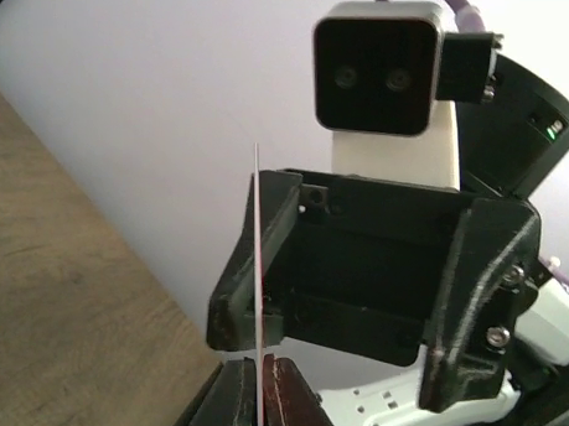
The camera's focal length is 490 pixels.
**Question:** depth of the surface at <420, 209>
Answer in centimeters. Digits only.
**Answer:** 17.6

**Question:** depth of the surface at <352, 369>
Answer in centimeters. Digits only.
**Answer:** 73.1

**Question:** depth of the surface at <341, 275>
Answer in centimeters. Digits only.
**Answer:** 19.3

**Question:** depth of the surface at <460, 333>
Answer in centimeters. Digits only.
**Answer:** 11.4

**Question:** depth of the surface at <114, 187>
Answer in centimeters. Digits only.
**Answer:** 77.2

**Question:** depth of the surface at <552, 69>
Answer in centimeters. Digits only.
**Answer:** 66.8

